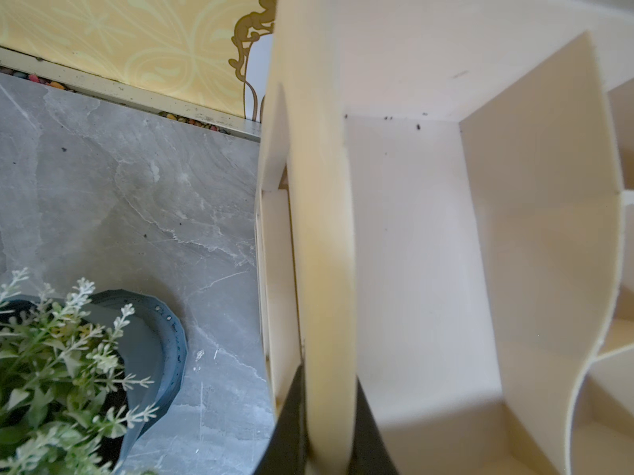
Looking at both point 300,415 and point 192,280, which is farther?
point 192,280

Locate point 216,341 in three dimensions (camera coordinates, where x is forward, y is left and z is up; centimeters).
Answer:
(29.9, 11.1, -10.7)

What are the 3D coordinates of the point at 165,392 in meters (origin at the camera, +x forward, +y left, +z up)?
(0.258, 0.143, -0.137)

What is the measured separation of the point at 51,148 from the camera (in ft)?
0.96

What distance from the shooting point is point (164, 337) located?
28.2cm

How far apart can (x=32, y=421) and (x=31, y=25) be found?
14.40 inches

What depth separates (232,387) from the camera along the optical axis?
0.29 meters

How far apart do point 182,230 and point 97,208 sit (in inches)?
3.49

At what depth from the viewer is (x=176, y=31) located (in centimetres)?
26.1

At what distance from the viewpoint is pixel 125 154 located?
310 mm

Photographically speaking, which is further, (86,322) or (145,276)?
(145,276)

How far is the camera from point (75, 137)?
30.0 cm

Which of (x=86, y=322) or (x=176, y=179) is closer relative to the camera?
(x=86, y=322)

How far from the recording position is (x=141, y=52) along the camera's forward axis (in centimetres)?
29.2

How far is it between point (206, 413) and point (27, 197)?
0.917 ft

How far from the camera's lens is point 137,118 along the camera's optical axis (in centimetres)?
32.1

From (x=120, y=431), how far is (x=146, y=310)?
161 mm
